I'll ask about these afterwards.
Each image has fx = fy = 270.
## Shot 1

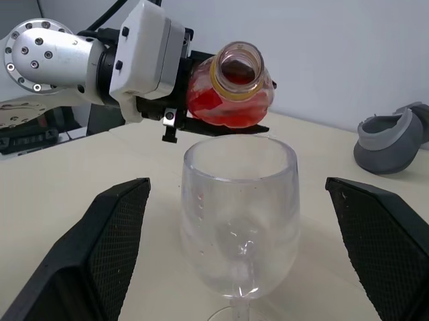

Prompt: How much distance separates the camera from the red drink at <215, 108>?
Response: 164 mm

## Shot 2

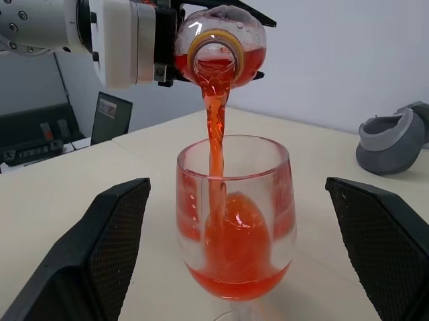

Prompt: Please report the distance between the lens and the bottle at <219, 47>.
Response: 153 mm

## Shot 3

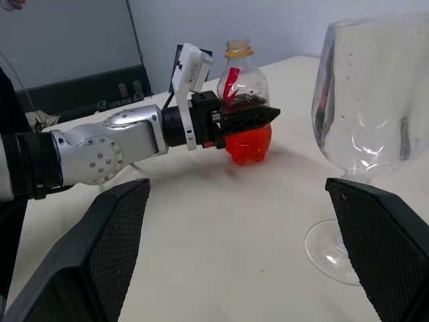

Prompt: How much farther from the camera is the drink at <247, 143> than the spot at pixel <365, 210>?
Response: 261 mm

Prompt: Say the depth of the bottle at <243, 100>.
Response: 303 mm

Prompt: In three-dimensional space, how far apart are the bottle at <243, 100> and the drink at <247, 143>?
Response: 60 mm

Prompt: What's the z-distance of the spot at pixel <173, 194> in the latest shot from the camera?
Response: 317 mm

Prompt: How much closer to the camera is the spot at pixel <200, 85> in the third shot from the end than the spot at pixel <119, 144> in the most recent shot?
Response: 124 mm

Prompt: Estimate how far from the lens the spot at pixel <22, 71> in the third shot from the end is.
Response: 200 mm

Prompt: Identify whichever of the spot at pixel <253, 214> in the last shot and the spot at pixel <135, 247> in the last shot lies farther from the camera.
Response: the spot at pixel <253, 214> in the last shot

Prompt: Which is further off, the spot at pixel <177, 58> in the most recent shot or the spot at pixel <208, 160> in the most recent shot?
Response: the spot at pixel <208, 160> in the most recent shot

